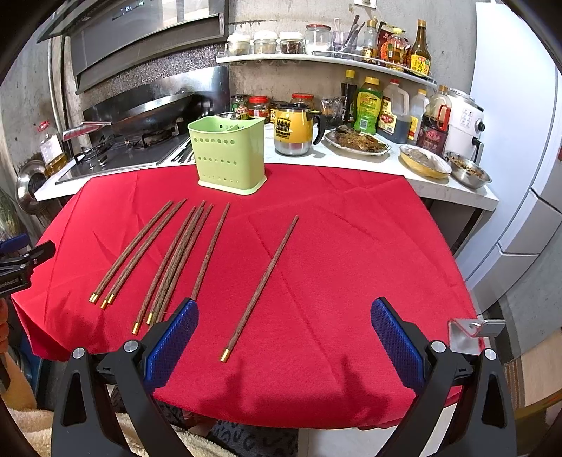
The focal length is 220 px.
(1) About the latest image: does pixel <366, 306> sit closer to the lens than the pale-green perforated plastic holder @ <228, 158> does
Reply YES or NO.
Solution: YES.
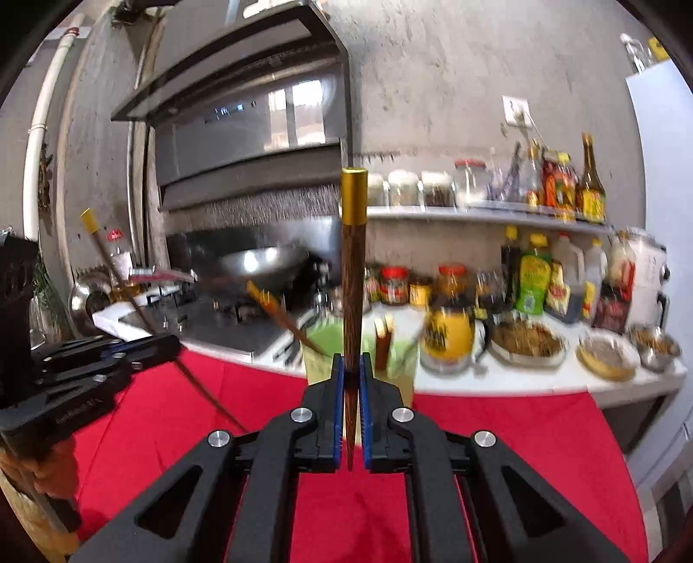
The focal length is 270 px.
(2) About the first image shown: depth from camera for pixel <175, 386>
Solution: 17.3 cm.
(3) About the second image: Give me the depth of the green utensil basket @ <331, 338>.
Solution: 37.4 cm.
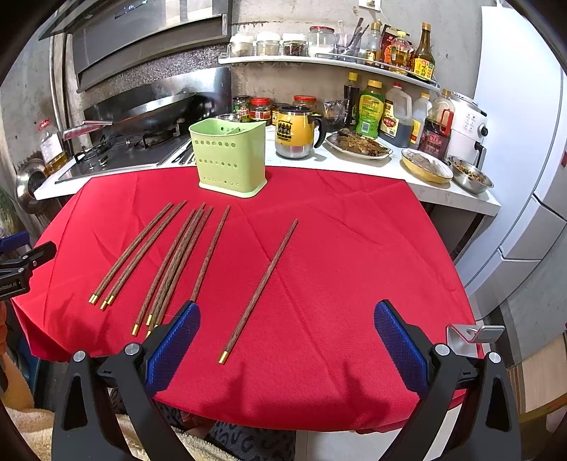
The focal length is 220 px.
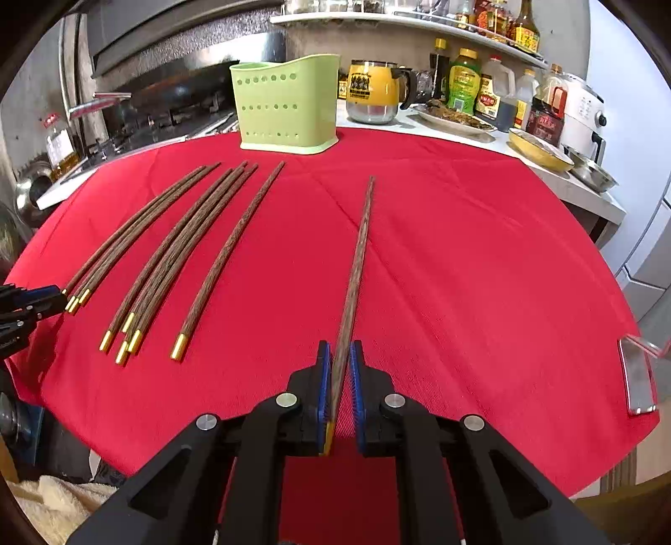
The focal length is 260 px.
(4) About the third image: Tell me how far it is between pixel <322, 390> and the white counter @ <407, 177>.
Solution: 56.7 cm.
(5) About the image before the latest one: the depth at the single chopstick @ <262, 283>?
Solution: 27.7 cm.
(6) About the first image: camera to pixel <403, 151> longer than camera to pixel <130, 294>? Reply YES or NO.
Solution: YES.
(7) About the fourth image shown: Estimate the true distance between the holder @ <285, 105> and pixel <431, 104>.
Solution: 43.8 cm.
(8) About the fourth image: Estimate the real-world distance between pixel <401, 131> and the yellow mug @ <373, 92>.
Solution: 9.0 cm.
